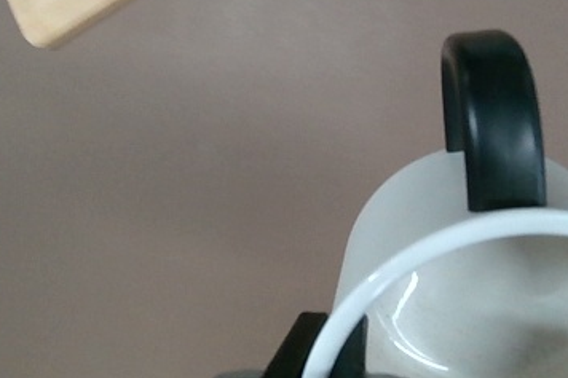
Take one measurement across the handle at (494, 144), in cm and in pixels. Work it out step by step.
Actual size ≈ 3.5 cm
Edges: (484, 30), (500, 210)
Apparent size = sqrt((500 - 484)^2 + (210 - 30)^2) = 181 px
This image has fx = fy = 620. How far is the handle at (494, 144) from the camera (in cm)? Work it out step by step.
Depth = focal length * actual size / apparent size = 620 * 3.5 / 181 = 12.0 cm
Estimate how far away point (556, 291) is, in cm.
18.2
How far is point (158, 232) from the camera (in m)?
0.523
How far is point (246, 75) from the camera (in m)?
0.500
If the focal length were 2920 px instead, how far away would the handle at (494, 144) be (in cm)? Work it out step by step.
Depth = focal length * actual size / apparent size = 2920 * 3.5 / 181 = 56.5 cm
